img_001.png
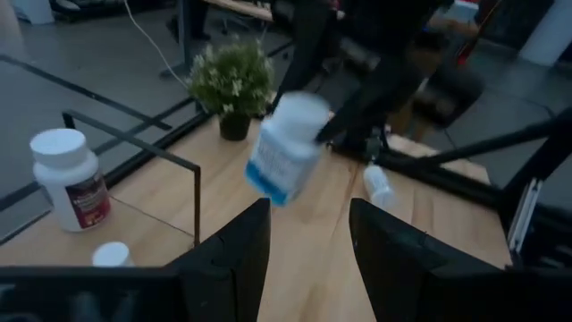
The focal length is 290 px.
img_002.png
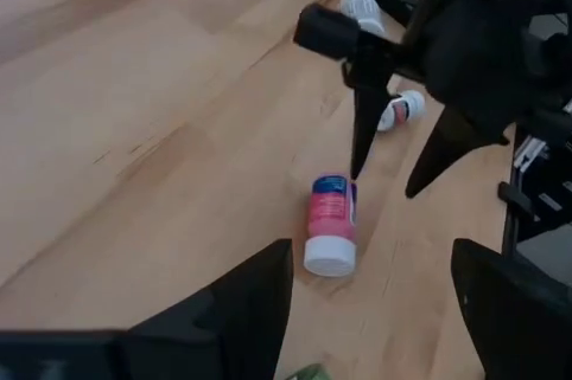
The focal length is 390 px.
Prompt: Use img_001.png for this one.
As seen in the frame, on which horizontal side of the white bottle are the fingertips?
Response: Right.

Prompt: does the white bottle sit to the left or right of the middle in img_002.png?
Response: Right.

